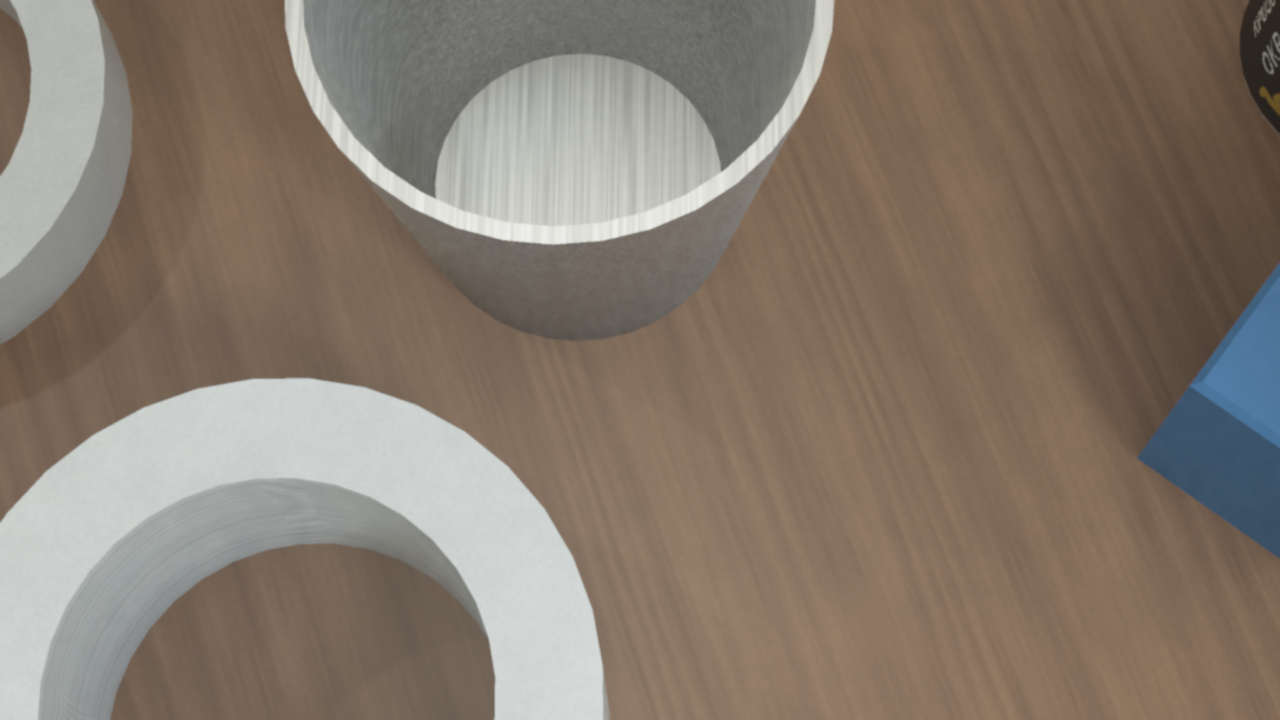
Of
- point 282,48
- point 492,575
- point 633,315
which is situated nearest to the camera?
point 492,575

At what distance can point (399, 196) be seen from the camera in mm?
361

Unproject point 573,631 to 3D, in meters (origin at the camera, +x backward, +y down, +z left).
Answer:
(-0.379, 0.045, 0.011)

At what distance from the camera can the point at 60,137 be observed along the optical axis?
1.426 ft

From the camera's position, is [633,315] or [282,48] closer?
[633,315]

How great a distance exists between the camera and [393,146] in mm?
421

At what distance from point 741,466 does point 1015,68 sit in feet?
0.33

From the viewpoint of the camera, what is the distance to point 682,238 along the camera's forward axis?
0.38 metres

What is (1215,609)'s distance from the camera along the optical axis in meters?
0.43

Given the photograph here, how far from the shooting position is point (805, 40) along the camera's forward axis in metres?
0.38

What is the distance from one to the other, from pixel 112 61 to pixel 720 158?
122 mm

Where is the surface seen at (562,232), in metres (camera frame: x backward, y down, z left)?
(-0.358, -0.020, 0.012)

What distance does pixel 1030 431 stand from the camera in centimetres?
43.9

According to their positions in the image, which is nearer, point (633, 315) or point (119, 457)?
point (119, 457)

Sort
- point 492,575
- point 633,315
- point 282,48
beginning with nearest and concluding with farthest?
point 492,575 → point 633,315 → point 282,48

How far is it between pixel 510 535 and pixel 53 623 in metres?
0.08

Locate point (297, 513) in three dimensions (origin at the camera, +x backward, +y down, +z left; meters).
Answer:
(-0.412, 0.028, 0.062)

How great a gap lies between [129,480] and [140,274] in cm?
7.4

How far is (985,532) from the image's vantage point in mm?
433

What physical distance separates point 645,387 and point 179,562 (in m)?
0.10

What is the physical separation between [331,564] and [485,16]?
11.0 cm

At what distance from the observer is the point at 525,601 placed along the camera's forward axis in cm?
38.1
